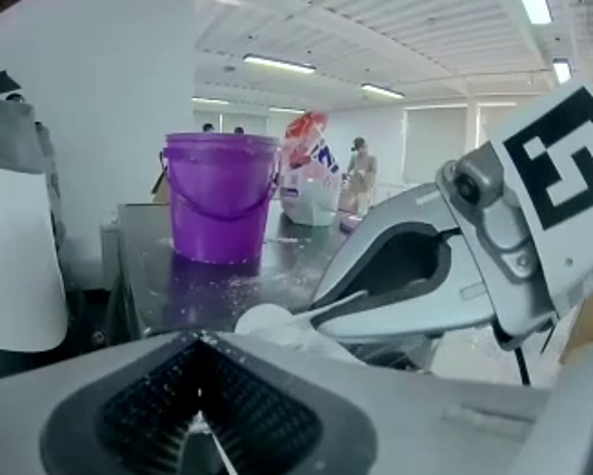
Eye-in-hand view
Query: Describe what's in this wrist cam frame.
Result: A purple bucket and a red and white plastic bag sit on a dark, shiny tabletop with white powder or crumbs scattered on it, with gripper parts in the foreground and people in the background of a bright white room.
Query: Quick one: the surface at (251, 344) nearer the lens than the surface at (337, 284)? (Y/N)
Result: Y
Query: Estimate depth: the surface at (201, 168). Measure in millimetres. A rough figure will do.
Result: 301
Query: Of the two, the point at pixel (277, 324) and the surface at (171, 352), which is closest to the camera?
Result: surface at (171, 352)
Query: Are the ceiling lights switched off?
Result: No, the ceiling lights are on.
